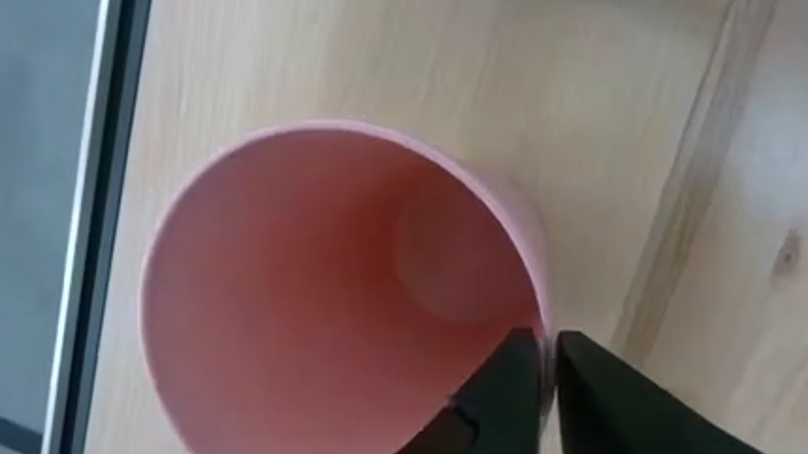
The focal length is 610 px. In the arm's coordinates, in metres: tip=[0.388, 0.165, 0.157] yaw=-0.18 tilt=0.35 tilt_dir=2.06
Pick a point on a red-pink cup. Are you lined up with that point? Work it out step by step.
Red-pink cup: at (345, 298)
Where the gripper would land: (592, 271)
Error right in the picture: about -0.065 m
Error up in the picture: about 0.000 m
Picture right, in the arm's axes = (cos(yaw), sin(yaw)) = (cos(-0.18), sin(-0.18)) = (0.984, -0.179)
Picture up, in the arm's axes = (-sin(yaw), cos(yaw)) = (0.179, 0.984)
Move = error right * picture right + error up * picture up = -0.065 * (0.984, -0.179) + 0.000 * (0.179, 0.984) = (-0.064, 0.012) m
New position = tip + move = (0.388, 0.165) + (-0.064, 0.012) = (0.324, 0.177) m
Distance to move = sqrt((-0.064)^2 + 0.012^2) = 0.065 m
Lined up (within 0.02 m)? 0.065 >= 0.02, so no
